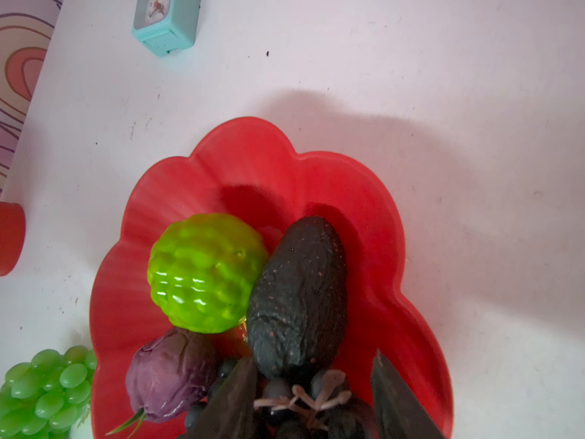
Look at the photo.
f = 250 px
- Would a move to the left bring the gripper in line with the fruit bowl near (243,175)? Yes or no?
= Yes
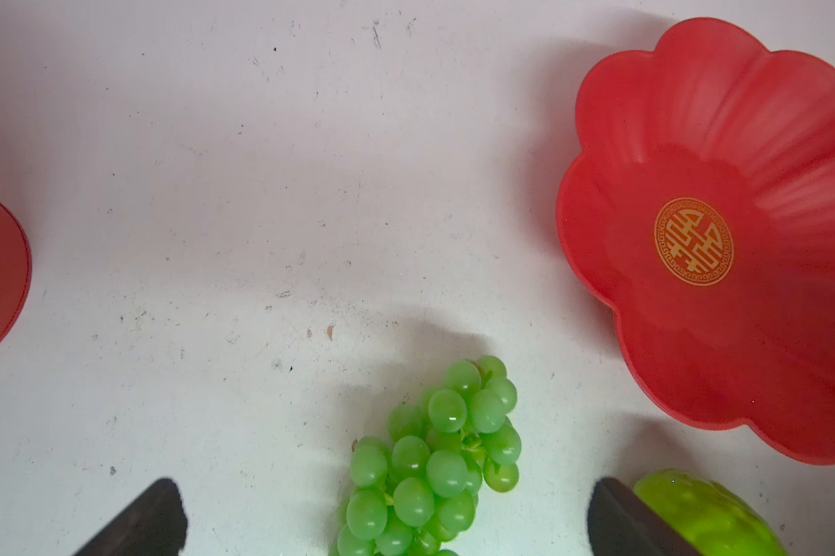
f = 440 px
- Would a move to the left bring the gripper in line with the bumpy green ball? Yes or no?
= No
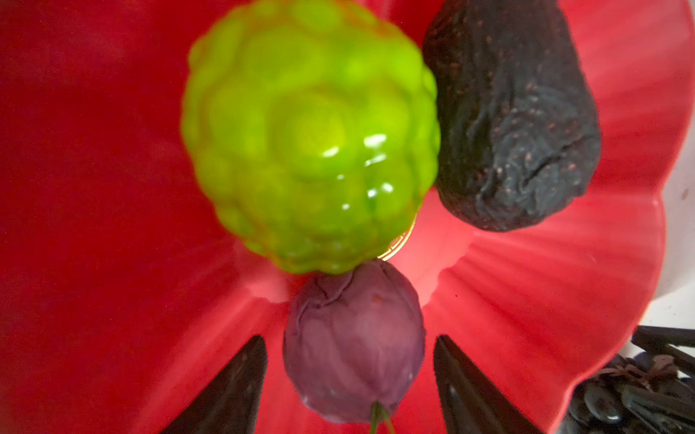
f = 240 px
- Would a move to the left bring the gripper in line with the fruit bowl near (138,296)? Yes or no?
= Yes
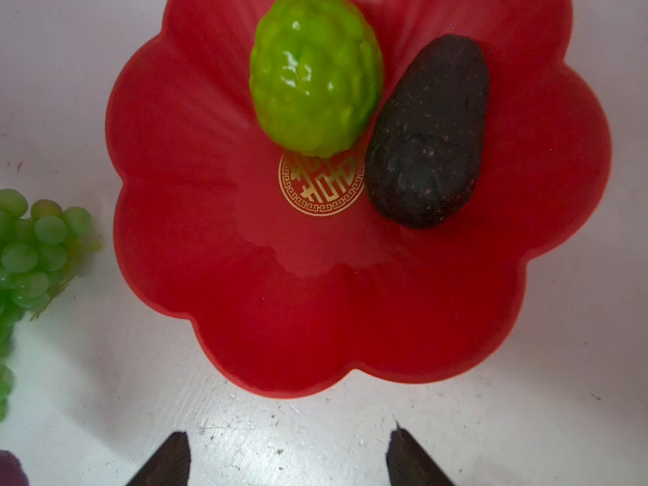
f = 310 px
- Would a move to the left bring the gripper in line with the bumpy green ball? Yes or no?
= No
